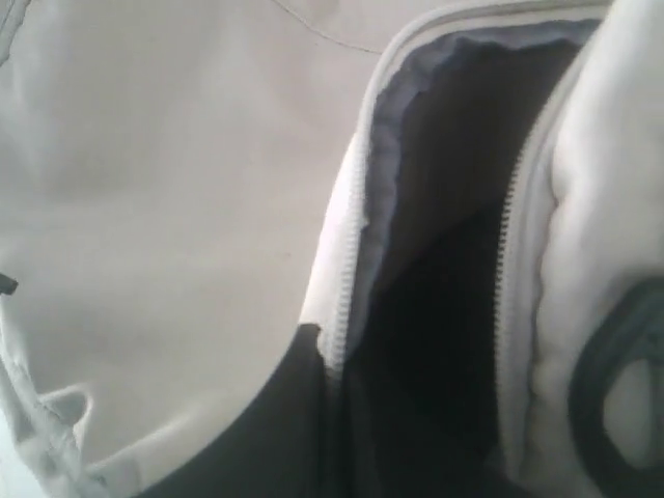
The depth of point [331, 369] is 97 mm.
A string stretched from point [331, 369] to point [338, 328] would measure 8 mm.
The depth of point [245, 431] is 75 mm.
A string stretched from point [289, 447] to point [421, 441] would measure 19 mm.
The camera is separated from point [289, 447] by 70 mm.
Point [388, 391] appears at a camera distance of 86 mm.
Relative to the camera, point [338, 328] sits at a depth of 101 mm.
The 3D distance between point [388, 391] and point [347, 395] comes to 8 mm.
